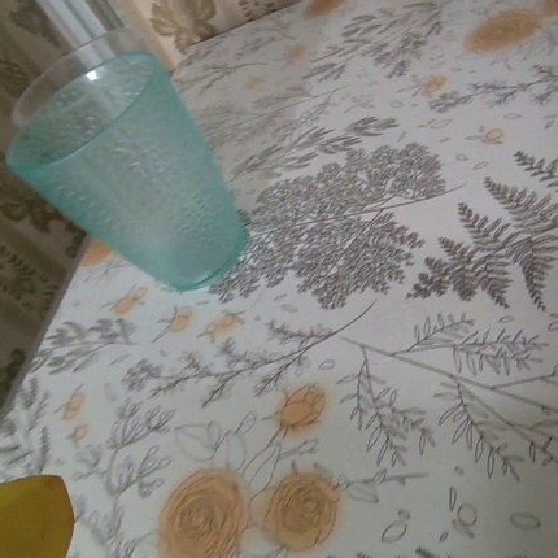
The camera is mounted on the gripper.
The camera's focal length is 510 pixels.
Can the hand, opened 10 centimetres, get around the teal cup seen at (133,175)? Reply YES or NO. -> YES
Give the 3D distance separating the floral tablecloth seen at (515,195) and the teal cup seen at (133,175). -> 16.2 centimetres
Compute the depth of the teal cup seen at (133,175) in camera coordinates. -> 20.4 centimetres
